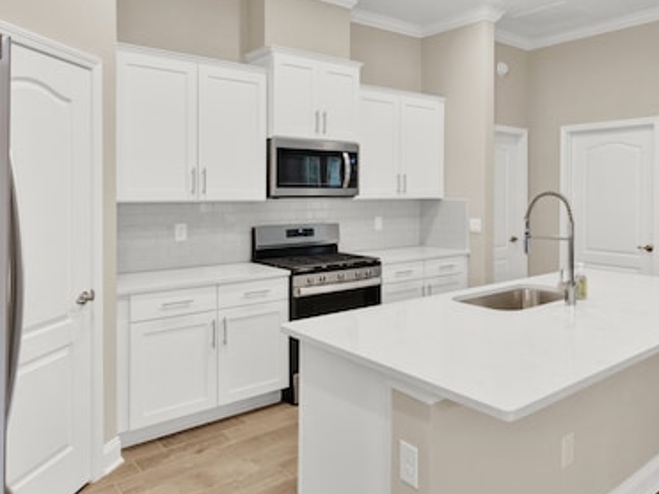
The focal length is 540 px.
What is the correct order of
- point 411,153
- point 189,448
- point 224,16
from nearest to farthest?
point 189,448 < point 224,16 < point 411,153

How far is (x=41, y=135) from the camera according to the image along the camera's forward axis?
242 cm

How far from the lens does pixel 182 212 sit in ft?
12.5

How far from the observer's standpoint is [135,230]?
366 centimetres

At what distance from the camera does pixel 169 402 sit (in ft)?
10.9

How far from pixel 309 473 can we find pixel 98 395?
129cm

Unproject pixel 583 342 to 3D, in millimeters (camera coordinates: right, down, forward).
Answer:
(912, 340, 1878)

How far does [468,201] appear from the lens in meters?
4.67

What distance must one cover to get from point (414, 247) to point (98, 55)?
3.11m

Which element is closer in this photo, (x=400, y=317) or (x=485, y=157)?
(x=400, y=317)

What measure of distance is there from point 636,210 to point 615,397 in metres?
2.86

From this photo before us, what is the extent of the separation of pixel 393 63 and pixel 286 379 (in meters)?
2.90

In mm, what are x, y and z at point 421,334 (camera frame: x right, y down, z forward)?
(351, 323, 2032)

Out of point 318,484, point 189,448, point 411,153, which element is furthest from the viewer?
point 411,153

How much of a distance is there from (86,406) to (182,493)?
62cm

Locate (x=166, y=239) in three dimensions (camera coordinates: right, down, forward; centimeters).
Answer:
(-104, -7, 377)

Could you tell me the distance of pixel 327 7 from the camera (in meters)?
4.05

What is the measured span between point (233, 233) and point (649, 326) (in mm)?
2812

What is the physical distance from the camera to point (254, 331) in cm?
356

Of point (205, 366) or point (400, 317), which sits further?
point (205, 366)

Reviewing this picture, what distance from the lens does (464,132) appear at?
15.2 feet

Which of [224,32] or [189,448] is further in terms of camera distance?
[224,32]

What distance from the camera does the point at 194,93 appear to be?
3.46m
